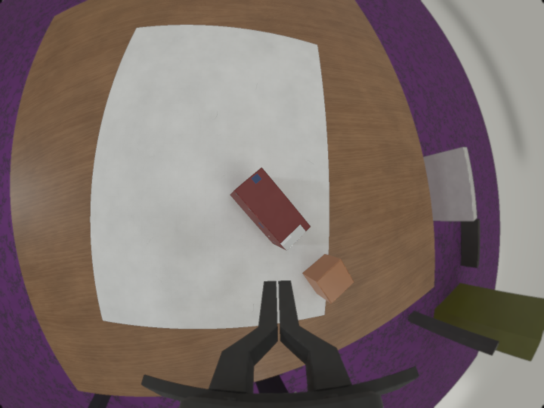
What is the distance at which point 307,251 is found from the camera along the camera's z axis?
0.855 ft

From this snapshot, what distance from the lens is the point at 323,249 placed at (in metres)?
0.267

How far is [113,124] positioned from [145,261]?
0.571 ft

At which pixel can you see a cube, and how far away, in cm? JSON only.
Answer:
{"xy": [329, 277], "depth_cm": 22.4}

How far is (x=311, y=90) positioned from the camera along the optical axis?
10.81 inches

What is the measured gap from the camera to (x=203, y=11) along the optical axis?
0.762 ft

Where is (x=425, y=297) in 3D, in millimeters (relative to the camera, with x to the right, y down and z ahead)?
(1341, 814, 1360)

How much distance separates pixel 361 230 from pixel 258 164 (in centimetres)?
17.4

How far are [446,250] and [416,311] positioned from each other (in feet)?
2.156

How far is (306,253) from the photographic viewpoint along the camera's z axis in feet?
0.853

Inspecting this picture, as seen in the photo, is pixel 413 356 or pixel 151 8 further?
pixel 413 356

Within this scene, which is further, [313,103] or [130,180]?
[313,103]

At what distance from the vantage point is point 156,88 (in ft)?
0.702

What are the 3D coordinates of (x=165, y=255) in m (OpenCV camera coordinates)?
(-0.121, 0.058, 0.213)

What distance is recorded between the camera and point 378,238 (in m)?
0.296

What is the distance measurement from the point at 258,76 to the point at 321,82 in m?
0.099

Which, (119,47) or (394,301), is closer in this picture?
(119,47)

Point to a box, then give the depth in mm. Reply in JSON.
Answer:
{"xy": [270, 209], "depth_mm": 197}

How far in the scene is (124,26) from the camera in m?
0.194
